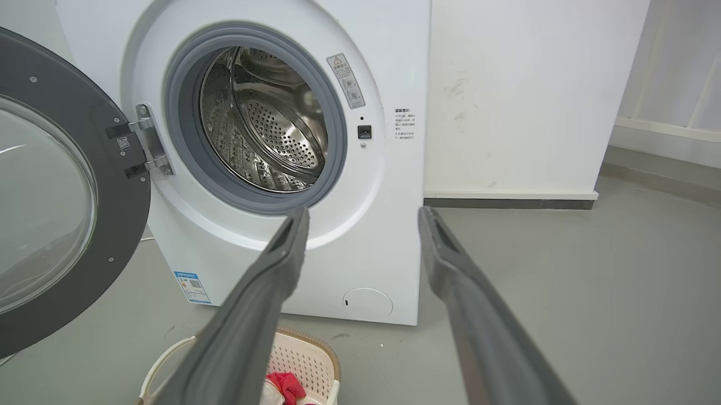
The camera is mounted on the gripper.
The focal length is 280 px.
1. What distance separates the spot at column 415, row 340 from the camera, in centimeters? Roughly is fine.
~65 cm
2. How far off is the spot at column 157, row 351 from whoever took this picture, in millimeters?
~661 mm
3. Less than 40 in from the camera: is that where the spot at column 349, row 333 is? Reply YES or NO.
YES
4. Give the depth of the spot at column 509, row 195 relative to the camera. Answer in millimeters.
~1044 mm
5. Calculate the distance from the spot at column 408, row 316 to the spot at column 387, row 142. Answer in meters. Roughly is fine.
~0.41 m
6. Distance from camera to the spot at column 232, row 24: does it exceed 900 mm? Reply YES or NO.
NO
